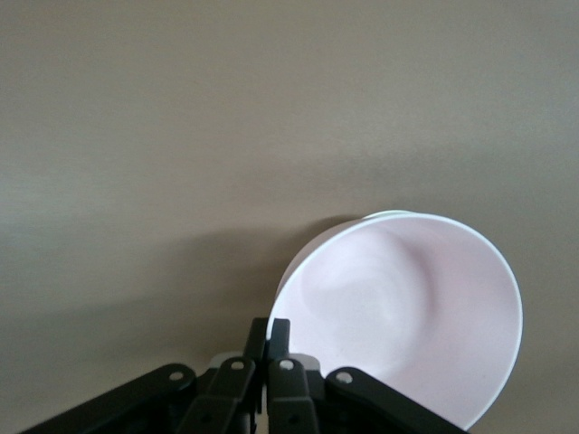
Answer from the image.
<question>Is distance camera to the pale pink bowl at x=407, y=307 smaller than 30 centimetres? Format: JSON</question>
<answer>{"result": true}</answer>
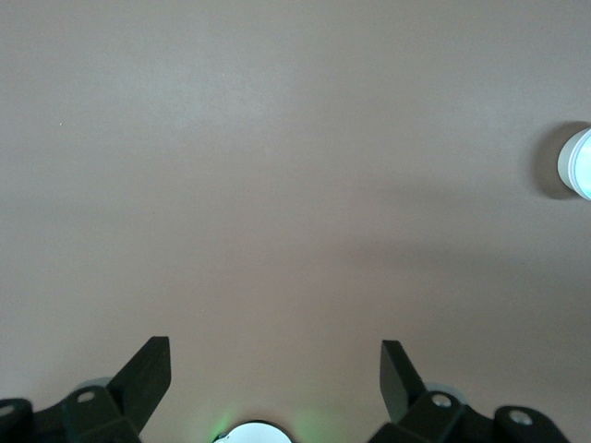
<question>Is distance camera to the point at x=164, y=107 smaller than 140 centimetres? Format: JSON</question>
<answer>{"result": true}</answer>
